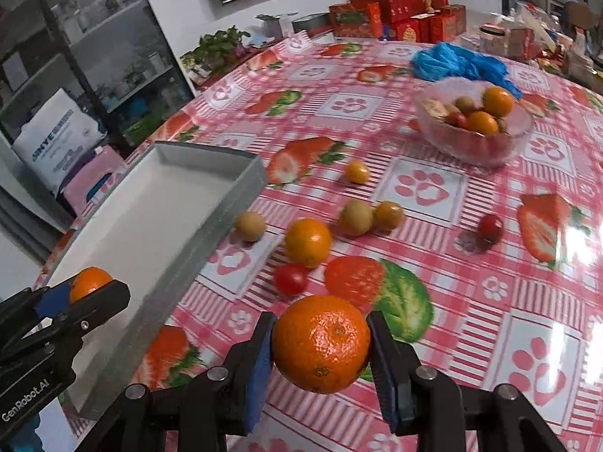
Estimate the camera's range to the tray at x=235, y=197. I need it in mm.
241 millimetres.

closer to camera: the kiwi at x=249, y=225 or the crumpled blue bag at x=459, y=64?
The kiwi.

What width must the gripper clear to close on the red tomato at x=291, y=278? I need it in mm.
24 millimetres.

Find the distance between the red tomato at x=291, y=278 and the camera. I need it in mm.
189 millimetres.

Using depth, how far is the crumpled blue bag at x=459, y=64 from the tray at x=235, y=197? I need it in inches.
15.9 inches.

